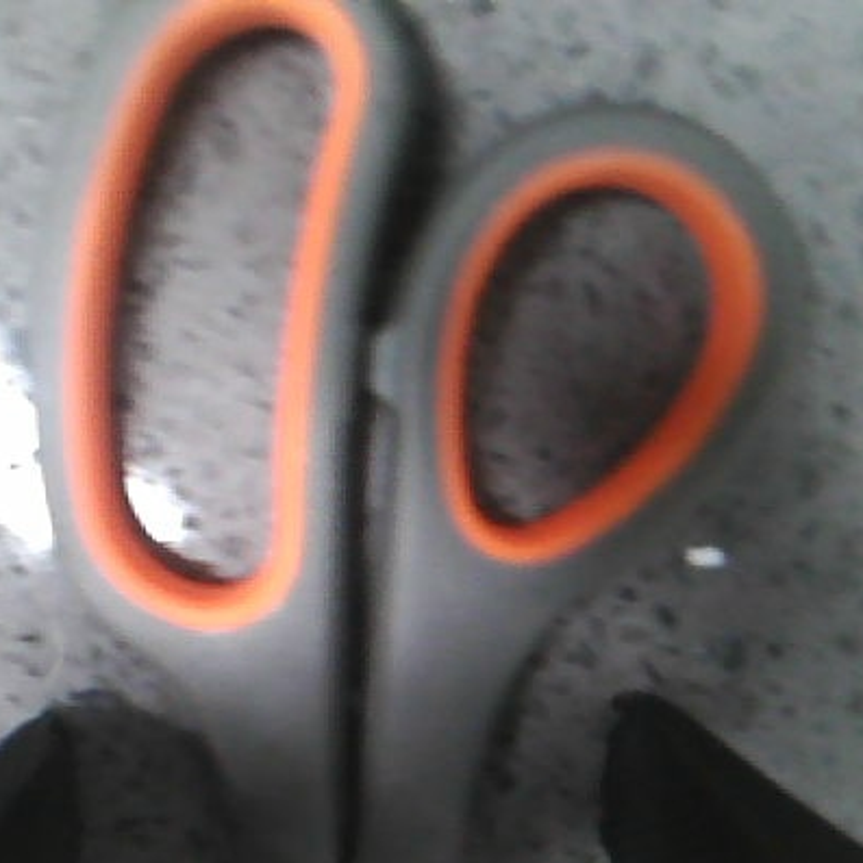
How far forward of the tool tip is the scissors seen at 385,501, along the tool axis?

approximately 1.2 cm

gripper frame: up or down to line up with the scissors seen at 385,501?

up

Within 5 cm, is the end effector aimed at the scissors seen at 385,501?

yes

